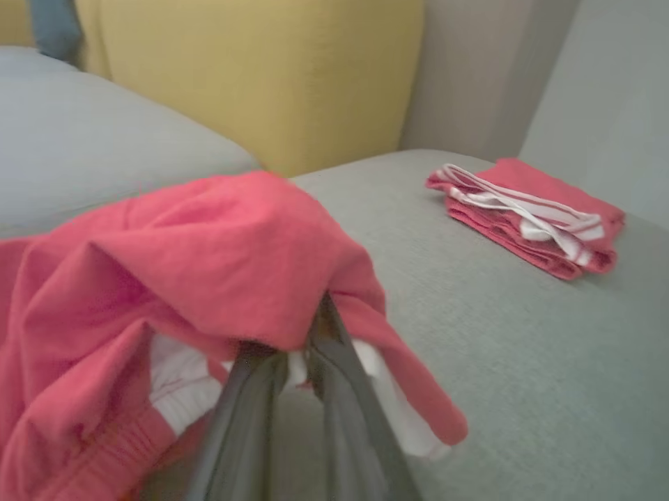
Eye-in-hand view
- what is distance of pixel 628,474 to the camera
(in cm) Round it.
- Approx. 20 cm
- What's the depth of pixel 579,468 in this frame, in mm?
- Approx. 191 mm
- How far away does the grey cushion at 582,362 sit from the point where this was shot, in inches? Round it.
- Approx. 10 in
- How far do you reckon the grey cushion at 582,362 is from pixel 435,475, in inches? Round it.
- Approx. 6 in
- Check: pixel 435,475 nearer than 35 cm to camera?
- Yes
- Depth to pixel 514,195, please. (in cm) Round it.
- Approx. 37 cm
